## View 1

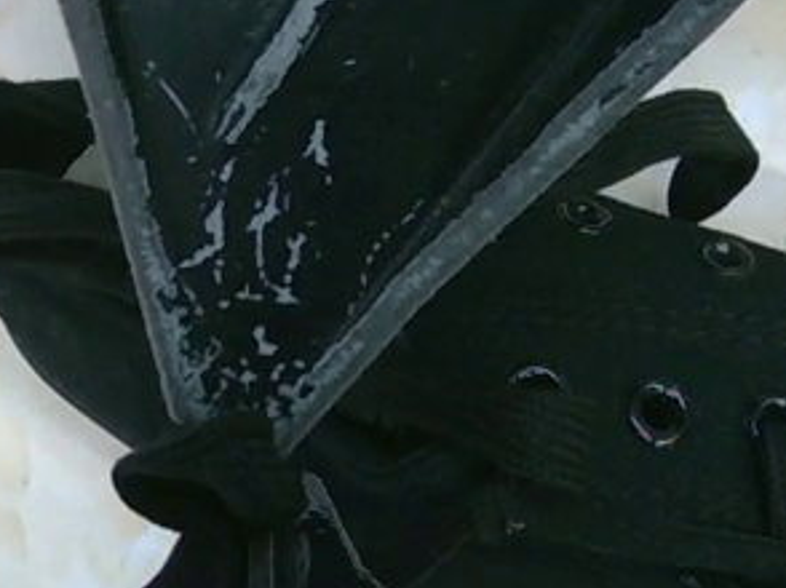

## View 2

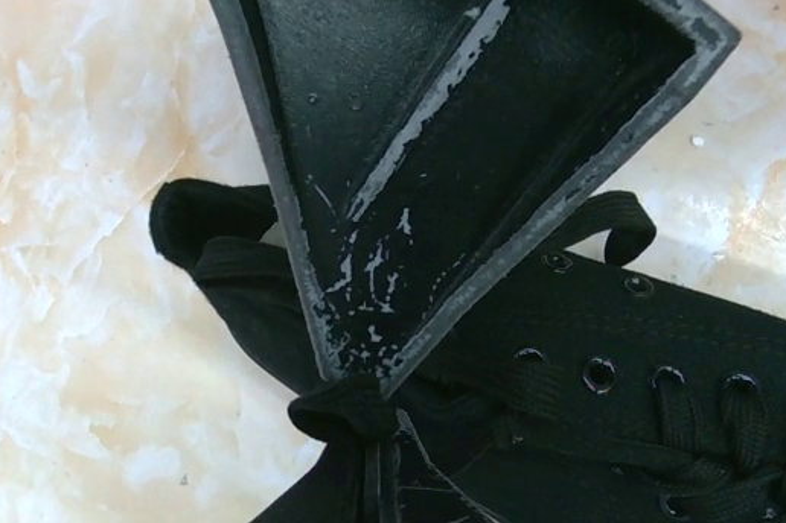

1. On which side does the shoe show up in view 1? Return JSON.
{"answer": "right"}
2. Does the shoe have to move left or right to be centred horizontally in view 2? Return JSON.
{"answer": "left"}
